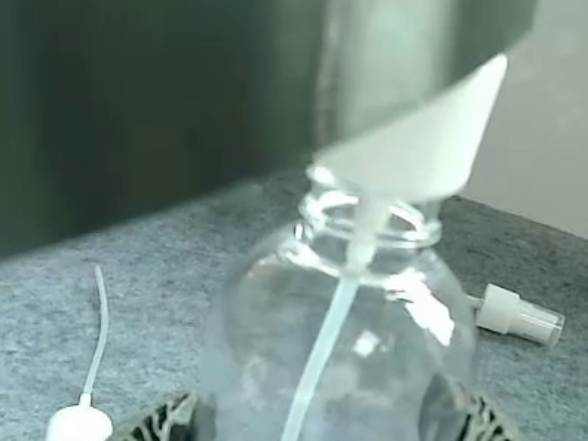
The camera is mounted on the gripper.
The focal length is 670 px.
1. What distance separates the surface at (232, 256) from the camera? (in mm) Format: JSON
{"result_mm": 377}
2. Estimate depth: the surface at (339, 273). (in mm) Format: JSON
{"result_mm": 97}
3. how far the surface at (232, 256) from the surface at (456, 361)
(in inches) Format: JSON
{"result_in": 11.1}
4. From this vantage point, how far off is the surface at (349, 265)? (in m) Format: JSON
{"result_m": 0.096}
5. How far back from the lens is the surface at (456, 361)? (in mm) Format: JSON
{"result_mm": 102}
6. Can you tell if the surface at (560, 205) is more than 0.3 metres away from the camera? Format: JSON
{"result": true}
